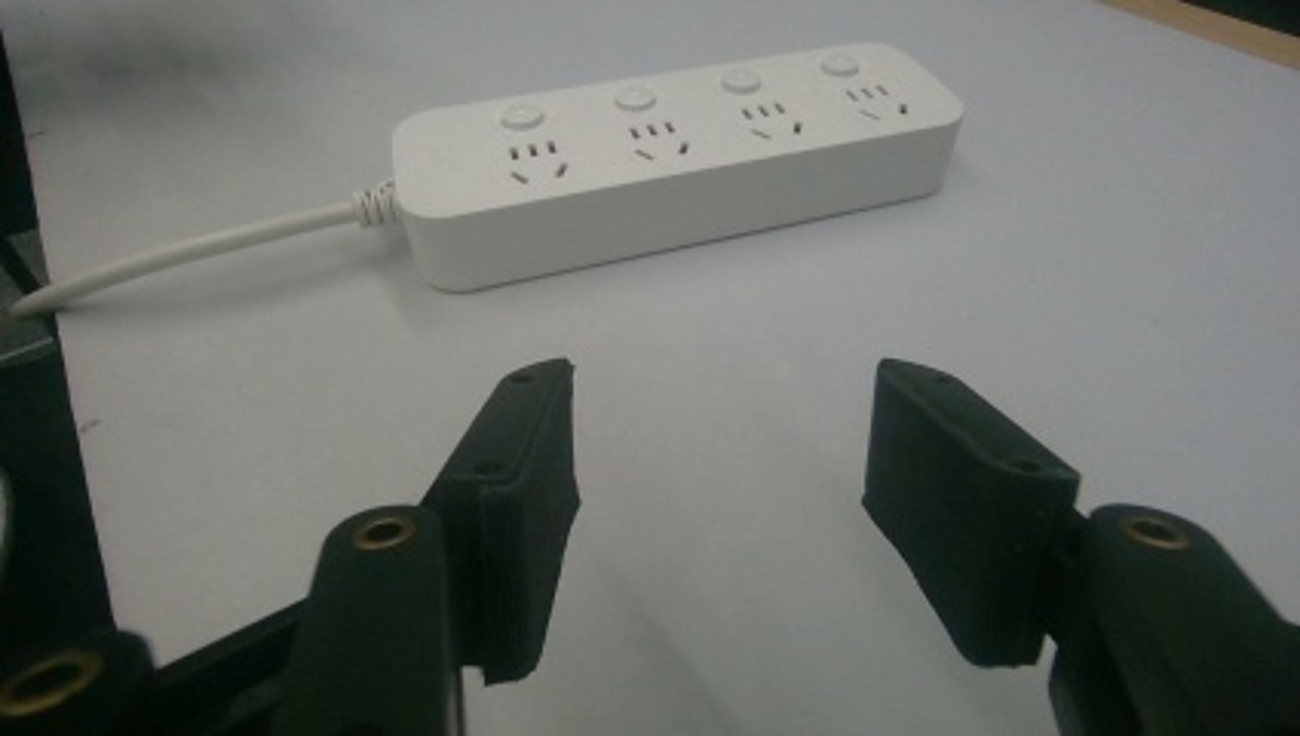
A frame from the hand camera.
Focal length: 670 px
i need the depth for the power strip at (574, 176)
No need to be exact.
The power strip at (574, 176) sits about 21 cm away.
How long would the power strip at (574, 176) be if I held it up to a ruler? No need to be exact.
About 20 cm, I think.
